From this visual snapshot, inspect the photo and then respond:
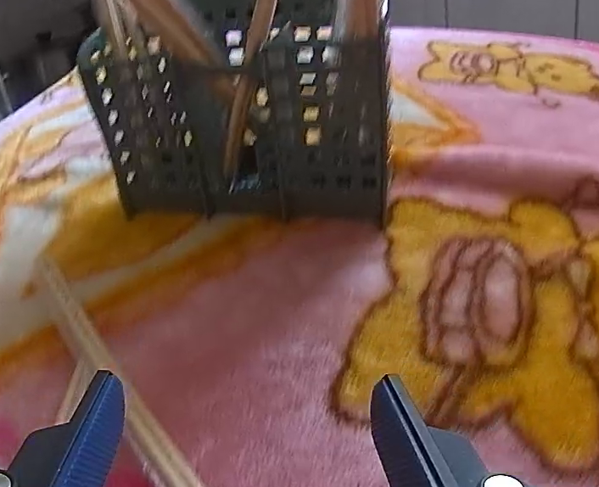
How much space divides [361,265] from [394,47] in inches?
16.07

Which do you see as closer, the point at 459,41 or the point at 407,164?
the point at 407,164

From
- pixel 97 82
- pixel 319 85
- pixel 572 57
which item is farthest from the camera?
pixel 572 57

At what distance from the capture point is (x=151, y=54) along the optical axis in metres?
0.265

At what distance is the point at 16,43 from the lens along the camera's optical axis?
1.130m

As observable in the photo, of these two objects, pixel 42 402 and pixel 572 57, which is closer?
pixel 42 402

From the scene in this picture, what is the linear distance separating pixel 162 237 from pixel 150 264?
25 mm

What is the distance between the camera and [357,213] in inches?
11.89

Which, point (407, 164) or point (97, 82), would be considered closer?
point (97, 82)

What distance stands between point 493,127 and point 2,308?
373mm

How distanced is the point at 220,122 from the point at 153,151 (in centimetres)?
4.9

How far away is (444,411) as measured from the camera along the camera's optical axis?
0.633 ft

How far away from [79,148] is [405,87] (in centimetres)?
31.0

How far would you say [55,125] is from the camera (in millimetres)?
514

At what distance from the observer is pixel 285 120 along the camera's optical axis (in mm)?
276

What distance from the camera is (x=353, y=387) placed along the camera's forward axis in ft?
0.681

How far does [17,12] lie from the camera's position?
111.0cm

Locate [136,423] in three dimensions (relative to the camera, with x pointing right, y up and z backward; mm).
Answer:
(-65, -73, -193)

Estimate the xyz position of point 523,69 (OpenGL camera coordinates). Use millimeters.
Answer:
(243, 186, -502)

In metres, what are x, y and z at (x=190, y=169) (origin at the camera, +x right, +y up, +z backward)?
(-0.065, 0.045, -0.308)

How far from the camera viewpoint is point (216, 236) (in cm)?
30.6

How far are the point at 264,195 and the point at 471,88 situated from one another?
268 mm

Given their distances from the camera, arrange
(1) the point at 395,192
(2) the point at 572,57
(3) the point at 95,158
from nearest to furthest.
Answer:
(1) the point at 395,192, (3) the point at 95,158, (2) the point at 572,57
